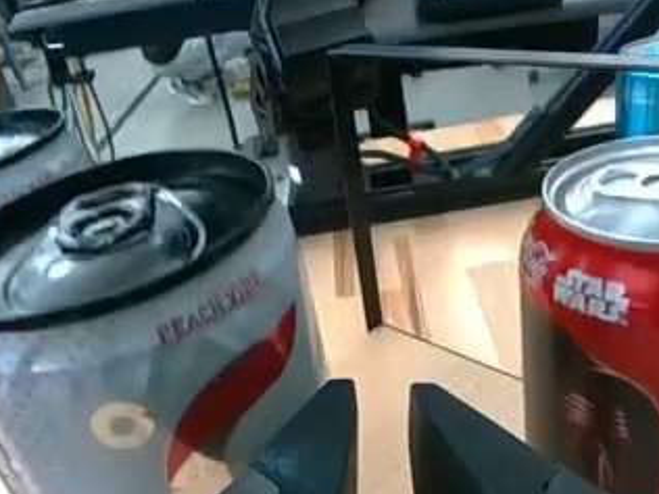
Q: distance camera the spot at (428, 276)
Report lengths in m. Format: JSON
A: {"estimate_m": 0.449}
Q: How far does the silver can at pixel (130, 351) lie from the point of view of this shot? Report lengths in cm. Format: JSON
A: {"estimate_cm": 10.2}
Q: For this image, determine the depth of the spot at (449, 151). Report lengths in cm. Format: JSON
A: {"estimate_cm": 56.8}
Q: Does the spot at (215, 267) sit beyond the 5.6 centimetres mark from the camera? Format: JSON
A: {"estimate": true}
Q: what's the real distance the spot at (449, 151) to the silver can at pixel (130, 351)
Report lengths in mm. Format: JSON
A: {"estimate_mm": 493}
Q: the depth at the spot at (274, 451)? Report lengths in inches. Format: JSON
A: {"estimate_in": 3.0}
